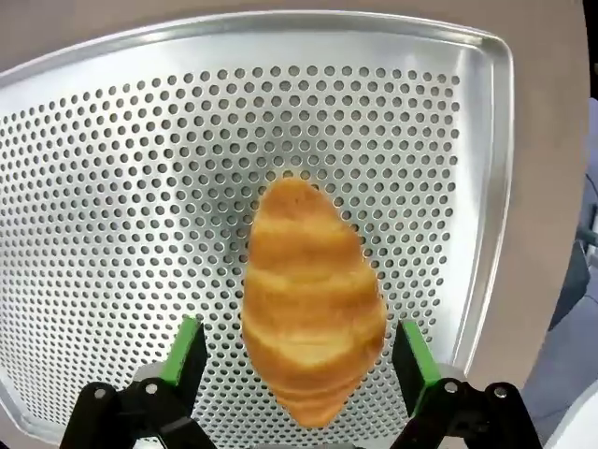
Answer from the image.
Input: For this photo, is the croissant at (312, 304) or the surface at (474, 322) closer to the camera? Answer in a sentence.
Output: The croissant at (312, 304) is closest.
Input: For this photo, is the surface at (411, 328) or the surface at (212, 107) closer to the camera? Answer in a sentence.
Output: The surface at (411, 328) is closest.
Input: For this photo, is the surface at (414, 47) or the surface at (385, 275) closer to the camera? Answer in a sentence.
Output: The surface at (414, 47) is closest.
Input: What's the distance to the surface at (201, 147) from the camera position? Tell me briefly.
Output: Somewhere near 154mm.
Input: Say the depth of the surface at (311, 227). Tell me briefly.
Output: Somewhere near 134mm.
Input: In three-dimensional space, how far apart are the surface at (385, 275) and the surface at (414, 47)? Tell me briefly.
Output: ~120mm
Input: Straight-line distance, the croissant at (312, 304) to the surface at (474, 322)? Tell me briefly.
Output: Around 122mm.
